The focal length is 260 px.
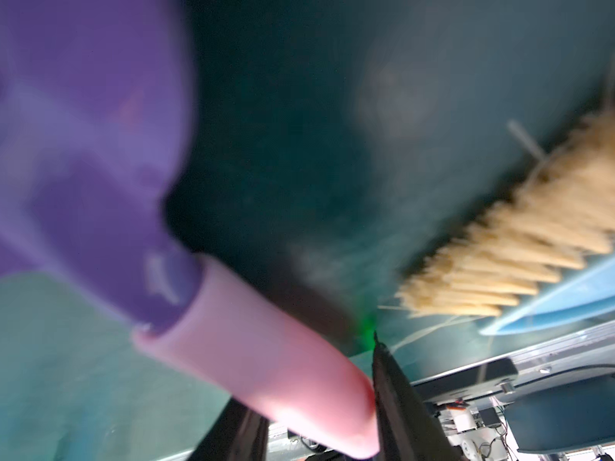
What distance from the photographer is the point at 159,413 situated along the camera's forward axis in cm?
13.7

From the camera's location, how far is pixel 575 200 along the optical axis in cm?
5.0

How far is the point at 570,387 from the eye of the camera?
1.274ft

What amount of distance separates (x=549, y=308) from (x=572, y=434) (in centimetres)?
46.2

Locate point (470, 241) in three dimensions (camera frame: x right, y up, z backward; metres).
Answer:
(0.038, -0.002, -0.059)

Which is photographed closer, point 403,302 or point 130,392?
point 403,302

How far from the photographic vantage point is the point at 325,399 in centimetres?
6.2

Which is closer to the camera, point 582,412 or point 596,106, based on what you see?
point 596,106

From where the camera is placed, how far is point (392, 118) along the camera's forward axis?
0.038 meters

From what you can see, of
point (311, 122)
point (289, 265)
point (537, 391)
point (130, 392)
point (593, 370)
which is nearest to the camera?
point (311, 122)

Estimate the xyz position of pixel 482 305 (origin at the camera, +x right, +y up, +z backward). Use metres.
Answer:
(0.051, -0.020, -0.075)

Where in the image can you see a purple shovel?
(67,160)

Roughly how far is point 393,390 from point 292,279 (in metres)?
0.041

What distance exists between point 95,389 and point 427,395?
219 millimetres

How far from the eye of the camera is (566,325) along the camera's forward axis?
14.0 cm

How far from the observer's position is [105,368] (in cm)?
8.6

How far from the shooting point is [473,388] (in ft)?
0.664
